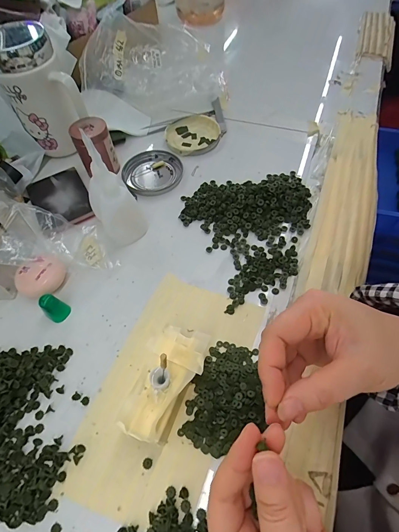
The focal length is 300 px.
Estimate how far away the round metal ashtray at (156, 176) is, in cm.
40.6
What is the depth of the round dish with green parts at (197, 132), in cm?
44.2
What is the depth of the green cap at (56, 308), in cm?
29.2
